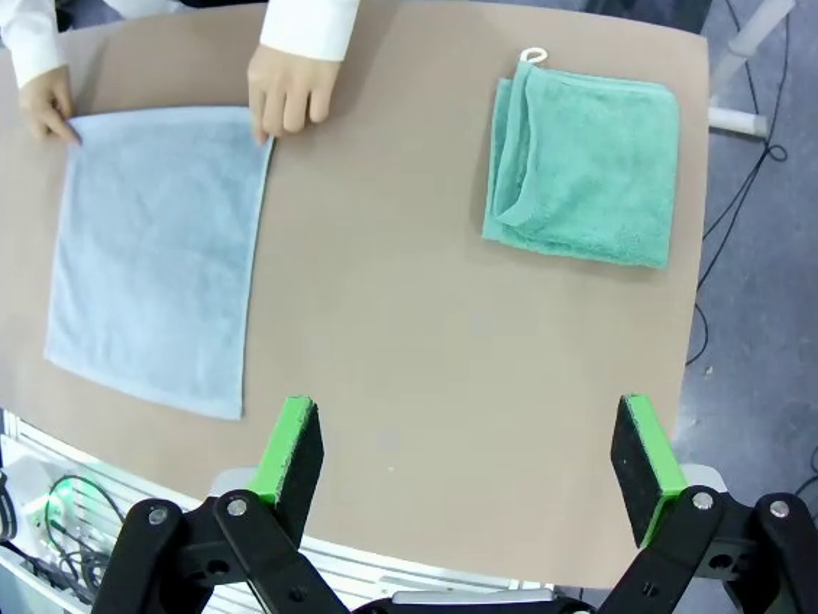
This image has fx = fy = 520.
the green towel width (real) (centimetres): 17.7
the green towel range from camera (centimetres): 46.0
